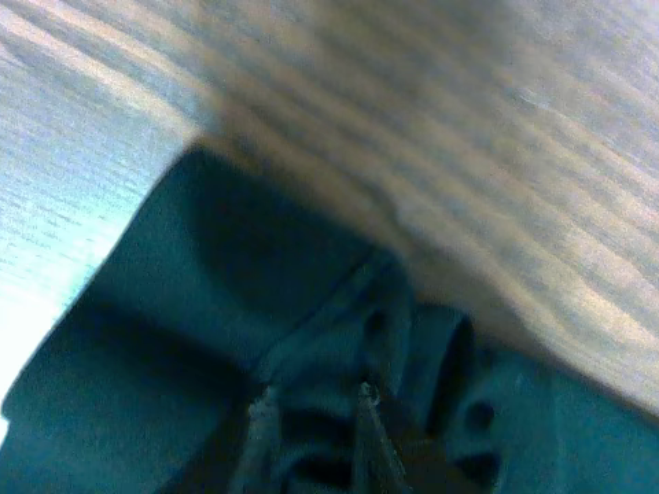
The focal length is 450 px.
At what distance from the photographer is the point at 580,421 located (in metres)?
0.181

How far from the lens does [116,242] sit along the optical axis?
14.0cm

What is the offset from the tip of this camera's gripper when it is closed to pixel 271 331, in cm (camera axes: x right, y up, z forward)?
(-1.6, 0.6, 5.3)

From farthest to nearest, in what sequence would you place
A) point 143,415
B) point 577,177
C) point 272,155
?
point 577,177
point 272,155
point 143,415

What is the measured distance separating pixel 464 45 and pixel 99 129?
120 mm

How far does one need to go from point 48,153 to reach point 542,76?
164 mm

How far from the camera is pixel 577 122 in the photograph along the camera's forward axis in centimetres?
16.2

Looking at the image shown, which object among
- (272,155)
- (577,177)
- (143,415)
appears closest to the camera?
(143,415)

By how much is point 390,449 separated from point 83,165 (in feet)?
0.396

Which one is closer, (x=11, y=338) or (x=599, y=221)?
(x=11, y=338)

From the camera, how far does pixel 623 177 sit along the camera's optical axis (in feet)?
0.559

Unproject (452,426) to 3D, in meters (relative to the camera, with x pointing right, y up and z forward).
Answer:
(0.039, -0.057, 0.143)

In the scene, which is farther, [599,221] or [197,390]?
[599,221]

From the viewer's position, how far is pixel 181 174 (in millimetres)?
139

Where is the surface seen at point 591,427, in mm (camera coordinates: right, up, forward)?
(107, -74, 183)

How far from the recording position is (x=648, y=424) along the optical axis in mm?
194

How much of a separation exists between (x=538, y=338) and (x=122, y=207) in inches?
6.30

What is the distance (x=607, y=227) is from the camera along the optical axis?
173mm

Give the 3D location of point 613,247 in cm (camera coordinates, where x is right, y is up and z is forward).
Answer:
(11.0, 0.0, 17.5)

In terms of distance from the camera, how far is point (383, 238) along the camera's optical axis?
0.514ft

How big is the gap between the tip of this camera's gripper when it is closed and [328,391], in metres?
0.054

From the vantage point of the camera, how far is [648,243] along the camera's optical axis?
0.178m

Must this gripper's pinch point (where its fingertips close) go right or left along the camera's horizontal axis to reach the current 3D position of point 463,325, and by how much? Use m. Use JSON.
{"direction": "right", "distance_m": 0.047}

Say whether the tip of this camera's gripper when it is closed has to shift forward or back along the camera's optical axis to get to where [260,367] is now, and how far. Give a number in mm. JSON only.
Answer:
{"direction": "forward", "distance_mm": 52}

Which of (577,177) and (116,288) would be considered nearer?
(116,288)

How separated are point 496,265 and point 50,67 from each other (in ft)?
0.528

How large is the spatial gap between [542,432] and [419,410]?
0.051 m
